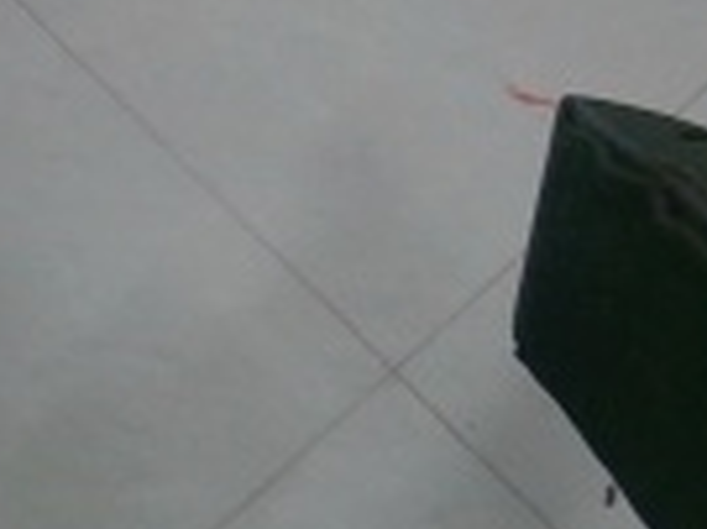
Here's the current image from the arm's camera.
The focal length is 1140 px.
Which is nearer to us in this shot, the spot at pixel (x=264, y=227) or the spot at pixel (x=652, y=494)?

The spot at pixel (x=652, y=494) sits closer.

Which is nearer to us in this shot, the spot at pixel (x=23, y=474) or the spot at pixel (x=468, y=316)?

The spot at pixel (x=23, y=474) sits closer.

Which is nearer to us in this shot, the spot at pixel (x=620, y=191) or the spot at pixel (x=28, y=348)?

The spot at pixel (x=620, y=191) sits closer.

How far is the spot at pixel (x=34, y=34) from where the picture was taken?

Roughly 0.138 m.

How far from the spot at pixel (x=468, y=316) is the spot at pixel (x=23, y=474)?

About 0.053 m apart.

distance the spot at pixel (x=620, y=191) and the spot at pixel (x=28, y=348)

Somewhere around 0.062 m.

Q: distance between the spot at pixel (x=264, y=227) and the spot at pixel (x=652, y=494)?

About 0.055 m, straight-line.

